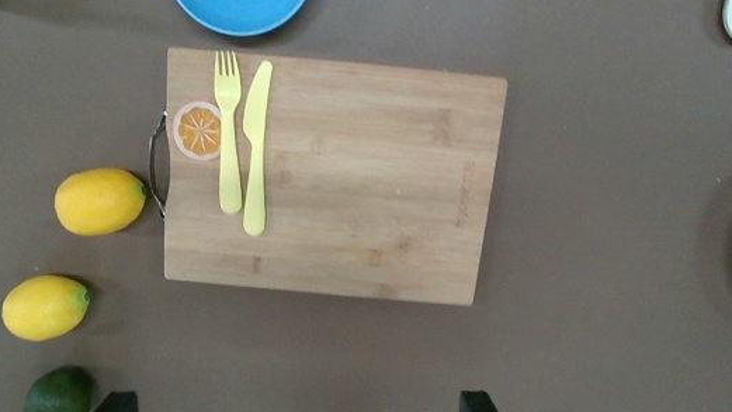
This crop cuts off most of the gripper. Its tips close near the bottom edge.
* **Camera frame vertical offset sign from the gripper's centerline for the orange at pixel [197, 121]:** up
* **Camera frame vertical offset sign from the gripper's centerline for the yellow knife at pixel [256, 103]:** up
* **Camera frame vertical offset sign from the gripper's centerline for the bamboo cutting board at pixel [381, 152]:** up
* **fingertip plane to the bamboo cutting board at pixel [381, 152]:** 387 mm
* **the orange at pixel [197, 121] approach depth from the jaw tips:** 381 mm
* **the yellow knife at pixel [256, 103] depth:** 530 mm
